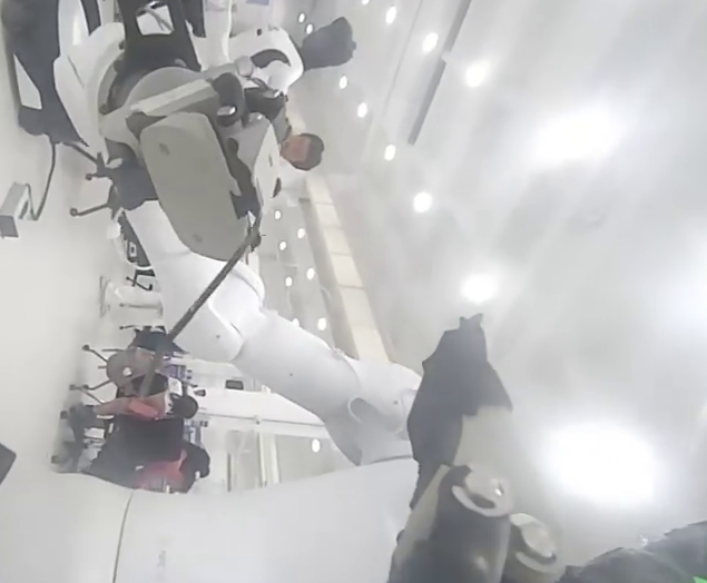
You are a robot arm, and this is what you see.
Pixel column 46, row 403 is how far from the camera? (Unit: centimetres) Just the number.
284
What's the range from the camera to pixel column 21, row 110? (Unit: centimetres) Just the number.
202
what's the real distance pixel column 429, row 293 to pixel column 153, row 388
(Unit: centimetres) Just the number.
379
How far from pixel column 127, row 444 is pixel column 666, row 96? (Unit: centimetres) Just the number.
489
I'd like the distance from the camera to pixel column 153, row 388. (Unit: centimetres) Just the number.
376
